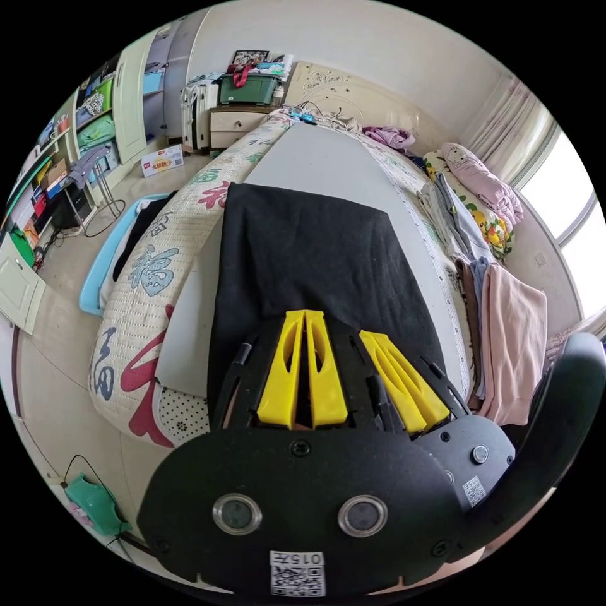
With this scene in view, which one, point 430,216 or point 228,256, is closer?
point 228,256

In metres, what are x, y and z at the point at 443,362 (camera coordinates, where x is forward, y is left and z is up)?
(0.201, -0.199, -0.076)

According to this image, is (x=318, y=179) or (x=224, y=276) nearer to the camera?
(x=224, y=276)

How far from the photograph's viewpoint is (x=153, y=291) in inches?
6.85

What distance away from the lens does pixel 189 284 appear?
0.596ft

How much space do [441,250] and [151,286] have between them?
0.673 metres

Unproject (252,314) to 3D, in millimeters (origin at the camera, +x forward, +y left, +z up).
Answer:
(173, 52, -6)

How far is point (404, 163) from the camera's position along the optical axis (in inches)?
36.26

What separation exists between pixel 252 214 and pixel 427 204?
2.231 ft

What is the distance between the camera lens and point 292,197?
236 millimetres

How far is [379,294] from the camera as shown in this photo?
0.221 metres

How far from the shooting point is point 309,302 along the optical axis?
188mm

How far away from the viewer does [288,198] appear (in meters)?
0.233

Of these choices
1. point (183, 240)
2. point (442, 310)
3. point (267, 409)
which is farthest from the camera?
point (442, 310)

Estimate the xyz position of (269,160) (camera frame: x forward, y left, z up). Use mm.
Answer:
(370, 96, 398)

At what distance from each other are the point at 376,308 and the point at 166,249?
0.997 feet

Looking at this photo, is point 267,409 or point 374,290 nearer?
point 267,409

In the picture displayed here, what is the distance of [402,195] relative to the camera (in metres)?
0.511

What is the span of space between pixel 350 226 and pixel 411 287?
0.134 m

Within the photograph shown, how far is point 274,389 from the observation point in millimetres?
69

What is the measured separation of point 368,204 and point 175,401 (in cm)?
51.4

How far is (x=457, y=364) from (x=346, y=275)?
28.1cm

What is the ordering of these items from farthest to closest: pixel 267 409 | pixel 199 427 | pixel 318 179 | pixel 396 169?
pixel 396 169 > pixel 318 179 > pixel 199 427 > pixel 267 409
